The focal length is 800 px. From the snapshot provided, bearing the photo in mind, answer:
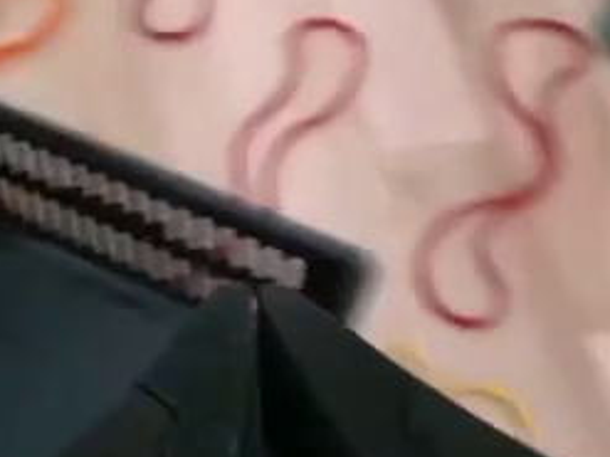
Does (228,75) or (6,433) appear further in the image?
(228,75)

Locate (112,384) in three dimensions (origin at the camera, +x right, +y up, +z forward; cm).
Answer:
(-6.1, -4.9, 24.7)

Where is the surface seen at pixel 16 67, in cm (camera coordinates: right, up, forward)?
(-11.6, 6.4, 30.5)

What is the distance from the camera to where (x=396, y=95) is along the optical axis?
1.039 feet

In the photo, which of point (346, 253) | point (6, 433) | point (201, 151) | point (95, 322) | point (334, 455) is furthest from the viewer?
point (201, 151)

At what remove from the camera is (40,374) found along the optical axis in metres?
0.245

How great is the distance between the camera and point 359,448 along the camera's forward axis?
0.215 ft

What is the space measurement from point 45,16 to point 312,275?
7.24 inches

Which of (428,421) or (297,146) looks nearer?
(428,421)

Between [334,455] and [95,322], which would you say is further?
[95,322]

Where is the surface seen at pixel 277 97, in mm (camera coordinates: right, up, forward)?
(-11, 51, 310)

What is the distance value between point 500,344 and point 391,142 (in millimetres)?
83

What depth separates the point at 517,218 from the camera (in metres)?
0.294

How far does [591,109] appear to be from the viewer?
1.057 feet

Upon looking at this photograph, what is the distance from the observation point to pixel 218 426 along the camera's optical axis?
67mm

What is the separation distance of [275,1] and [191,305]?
145 millimetres

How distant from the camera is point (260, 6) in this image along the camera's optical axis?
1.095ft

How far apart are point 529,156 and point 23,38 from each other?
20.3cm

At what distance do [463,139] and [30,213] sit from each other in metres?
0.160

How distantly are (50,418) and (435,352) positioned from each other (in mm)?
123

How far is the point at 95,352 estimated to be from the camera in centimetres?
25.1

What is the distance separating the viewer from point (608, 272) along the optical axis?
0.943 feet

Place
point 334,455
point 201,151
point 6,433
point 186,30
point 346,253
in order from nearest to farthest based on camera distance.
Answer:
point 334,455, point 346,253, point 6,433, point 201,151, point 186,30
